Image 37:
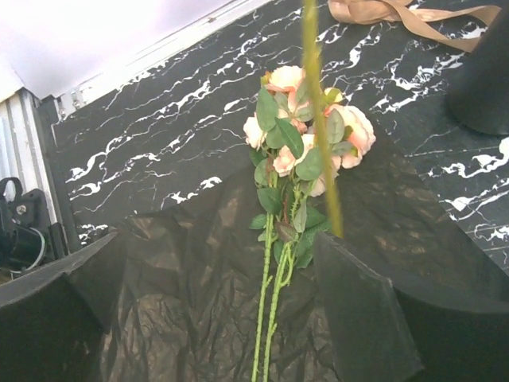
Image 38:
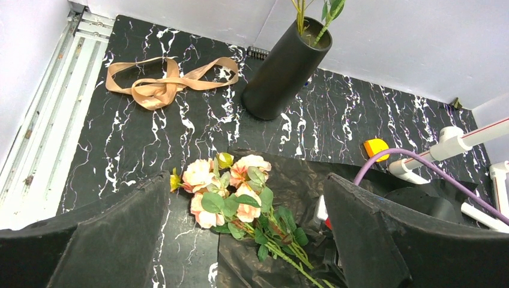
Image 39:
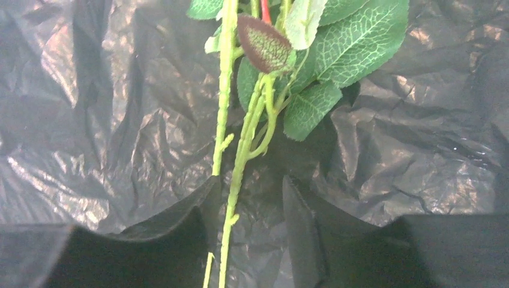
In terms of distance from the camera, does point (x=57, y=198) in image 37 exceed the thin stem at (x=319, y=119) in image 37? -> Yep
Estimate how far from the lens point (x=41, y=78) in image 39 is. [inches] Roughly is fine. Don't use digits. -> Seven inches
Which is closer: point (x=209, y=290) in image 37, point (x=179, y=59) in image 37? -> Point (x=209, y=290) in image 37
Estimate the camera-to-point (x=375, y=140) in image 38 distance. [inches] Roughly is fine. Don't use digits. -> Twenty-five inches
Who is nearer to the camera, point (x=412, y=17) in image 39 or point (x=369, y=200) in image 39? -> Point (x=412, y=17) in image 39
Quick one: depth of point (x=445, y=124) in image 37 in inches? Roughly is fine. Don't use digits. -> Eighteen inches
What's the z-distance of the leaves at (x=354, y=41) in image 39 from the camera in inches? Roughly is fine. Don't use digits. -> Five inches
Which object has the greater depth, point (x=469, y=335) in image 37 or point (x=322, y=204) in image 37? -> Point (x=322, y=204) in image 37
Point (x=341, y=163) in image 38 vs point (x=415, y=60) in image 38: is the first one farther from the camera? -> Nope
